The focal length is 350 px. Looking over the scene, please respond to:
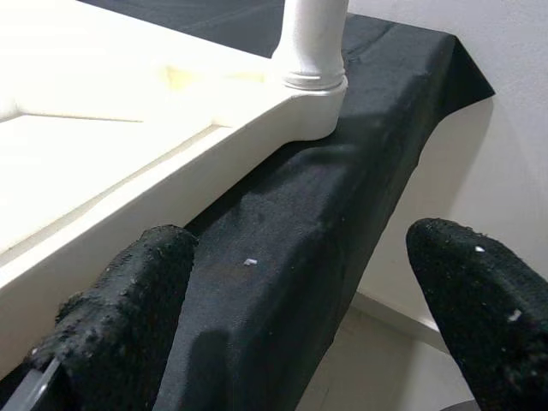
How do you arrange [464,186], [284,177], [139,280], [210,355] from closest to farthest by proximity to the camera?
1. [139,280]
2. [210,355]
3. [284,177]
4. [464,186]

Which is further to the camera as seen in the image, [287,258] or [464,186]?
[464,186]

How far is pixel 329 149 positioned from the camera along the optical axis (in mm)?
231

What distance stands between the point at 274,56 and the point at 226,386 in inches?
6.87

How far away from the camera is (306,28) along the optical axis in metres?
0.185

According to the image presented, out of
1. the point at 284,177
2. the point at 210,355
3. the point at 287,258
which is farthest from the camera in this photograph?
the point at 284,177

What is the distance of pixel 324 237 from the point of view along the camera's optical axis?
0.174 metres

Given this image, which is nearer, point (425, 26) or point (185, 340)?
point (185, 340)

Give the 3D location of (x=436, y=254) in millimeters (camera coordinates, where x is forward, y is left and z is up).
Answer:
(87, -42, -13)

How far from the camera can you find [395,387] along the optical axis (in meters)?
0.816

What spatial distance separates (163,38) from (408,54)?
28.1cm

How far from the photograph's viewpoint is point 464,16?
43.7 centimetres

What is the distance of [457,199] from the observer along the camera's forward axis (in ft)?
1.971

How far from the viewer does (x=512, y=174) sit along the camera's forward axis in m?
0.536

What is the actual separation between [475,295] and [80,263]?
11.3 cm

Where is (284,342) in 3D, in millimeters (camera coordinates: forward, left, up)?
(149, -6, -60)

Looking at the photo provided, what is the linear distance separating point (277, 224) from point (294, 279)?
0.106 ft

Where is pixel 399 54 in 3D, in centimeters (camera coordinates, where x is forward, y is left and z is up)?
(38.5, -14.6, 17.2)

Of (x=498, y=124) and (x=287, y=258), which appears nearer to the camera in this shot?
(x=287, y=258)

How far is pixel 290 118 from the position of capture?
0.691ft

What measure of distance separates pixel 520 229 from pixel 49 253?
0.699 meters

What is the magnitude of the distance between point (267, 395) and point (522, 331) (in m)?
0.111

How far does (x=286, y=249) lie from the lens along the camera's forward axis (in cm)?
16.3
